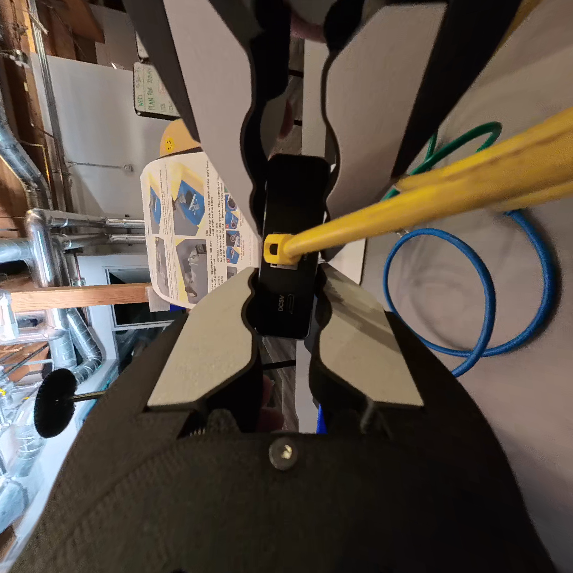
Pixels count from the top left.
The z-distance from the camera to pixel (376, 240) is 37.2 cm.
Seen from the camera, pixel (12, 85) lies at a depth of 285.2 cm.
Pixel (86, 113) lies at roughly 357.1 cm from the camera.
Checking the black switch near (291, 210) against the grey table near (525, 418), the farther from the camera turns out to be the grey table.
